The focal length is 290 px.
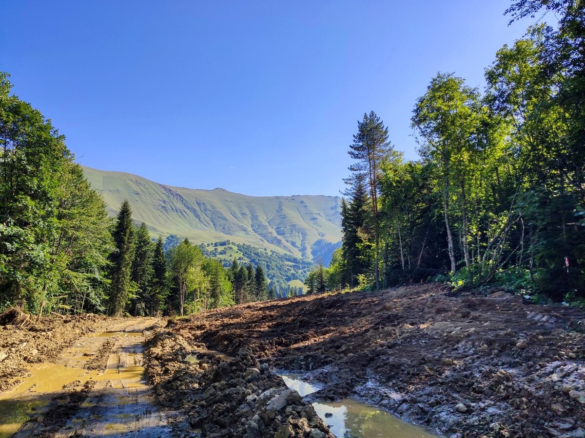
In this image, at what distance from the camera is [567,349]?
6.42 metres

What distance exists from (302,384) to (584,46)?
14.2 m

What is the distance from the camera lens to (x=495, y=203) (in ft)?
68.6

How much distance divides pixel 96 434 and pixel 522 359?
913 cm

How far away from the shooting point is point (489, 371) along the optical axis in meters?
6.62

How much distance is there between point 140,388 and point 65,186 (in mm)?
22024

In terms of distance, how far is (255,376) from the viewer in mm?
7695

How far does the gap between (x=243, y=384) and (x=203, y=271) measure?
53970mm

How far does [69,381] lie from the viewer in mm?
9172

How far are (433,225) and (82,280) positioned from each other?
3577 centimetres

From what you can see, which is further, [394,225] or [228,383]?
[394,225]

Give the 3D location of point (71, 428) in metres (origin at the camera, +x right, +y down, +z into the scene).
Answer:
(-4.48, 4.24, 5.93)

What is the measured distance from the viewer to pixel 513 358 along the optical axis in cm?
685

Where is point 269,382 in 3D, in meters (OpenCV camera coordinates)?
(-0.59, 4.18, 7.47)

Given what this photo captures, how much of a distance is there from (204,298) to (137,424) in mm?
65764

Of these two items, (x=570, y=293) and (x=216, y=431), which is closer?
(x=216, y=431)

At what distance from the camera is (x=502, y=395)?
5.75m

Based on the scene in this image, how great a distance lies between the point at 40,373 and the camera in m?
9.97

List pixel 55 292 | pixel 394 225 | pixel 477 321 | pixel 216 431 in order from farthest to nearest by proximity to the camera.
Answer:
pixel 394 225 > pixel 55 292 > pixel 477 321 > pixel 216 431

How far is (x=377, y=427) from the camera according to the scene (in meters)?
5.87

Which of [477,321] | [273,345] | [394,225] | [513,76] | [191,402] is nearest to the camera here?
[191,402]

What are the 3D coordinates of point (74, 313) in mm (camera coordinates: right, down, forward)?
(-27022, 11745, 36250)

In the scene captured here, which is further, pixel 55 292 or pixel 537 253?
pixel 55 292
